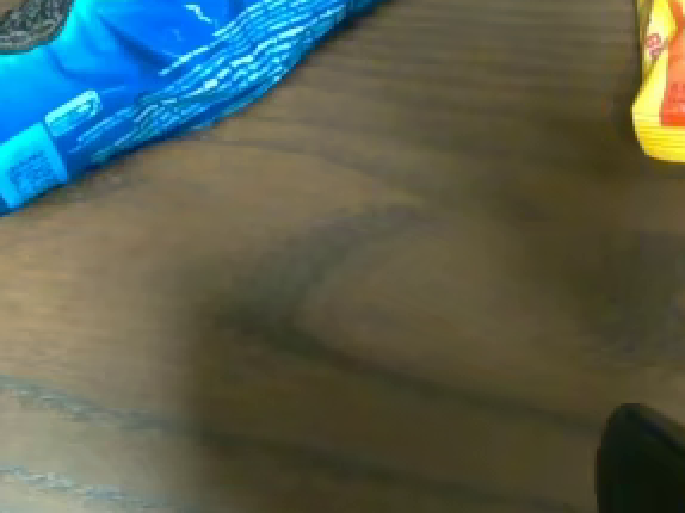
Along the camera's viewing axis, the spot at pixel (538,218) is 22 cm out.
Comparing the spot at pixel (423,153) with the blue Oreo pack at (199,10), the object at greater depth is the spot at pixel (423,153).
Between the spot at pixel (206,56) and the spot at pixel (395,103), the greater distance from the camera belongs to the spot at pixel (395,103).
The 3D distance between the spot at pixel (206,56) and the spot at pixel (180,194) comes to 4 cm.
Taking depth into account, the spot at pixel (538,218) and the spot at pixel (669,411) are 6 cm apart.
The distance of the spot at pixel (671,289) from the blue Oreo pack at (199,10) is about 14 cm.
